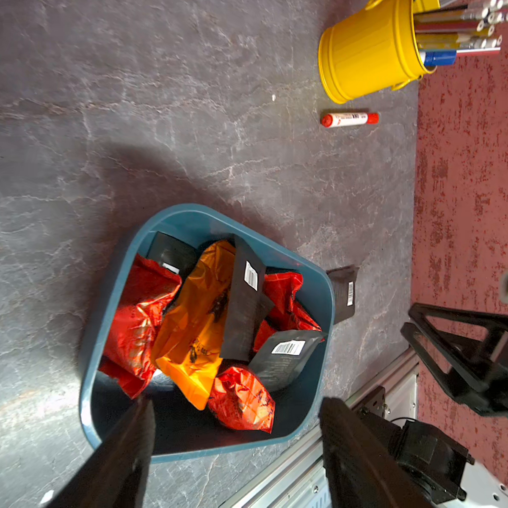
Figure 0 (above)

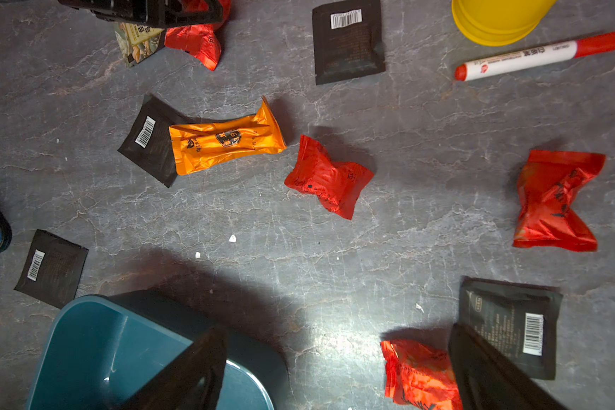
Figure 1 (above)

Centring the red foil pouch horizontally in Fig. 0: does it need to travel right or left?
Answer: Right.
